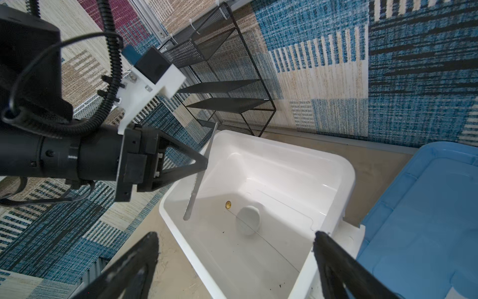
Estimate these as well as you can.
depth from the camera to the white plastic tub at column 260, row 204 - 44.9 centimeters
